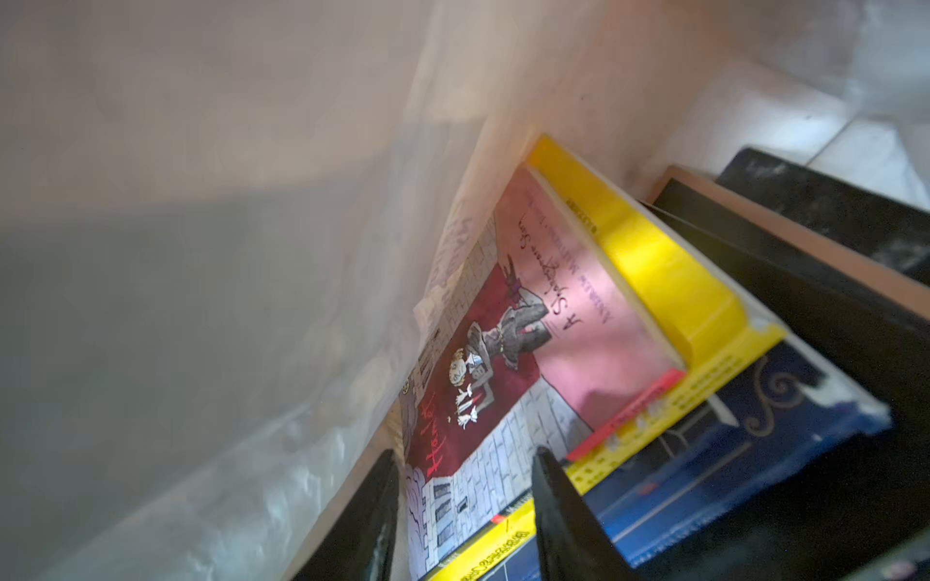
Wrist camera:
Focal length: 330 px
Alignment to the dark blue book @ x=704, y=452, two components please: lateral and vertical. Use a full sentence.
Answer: Along its own axes, the gripper should go toward the dark blue book @ x=704, y=452 by 69 millimeters right and 7 millimeters up.
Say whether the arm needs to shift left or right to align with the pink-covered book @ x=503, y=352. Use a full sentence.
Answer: The lateral correction needed for the pink-covered book @ x=503, y=352 is to the right.
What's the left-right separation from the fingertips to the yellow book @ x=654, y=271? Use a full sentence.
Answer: Compared with the fingertips, the yellow book @ x=654, y=271 sits off to the side by 57 millimeters right.
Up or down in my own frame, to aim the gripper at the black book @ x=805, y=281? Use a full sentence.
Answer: To aim directly at the black book @ x=805, y=281, the end effector must shift, in its own frame, up.
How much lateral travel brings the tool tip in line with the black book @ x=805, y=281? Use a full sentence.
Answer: Seen from the wrist camera, the black book @ x=805, y=281 is offset from the fingertips by 112 millimeters right.
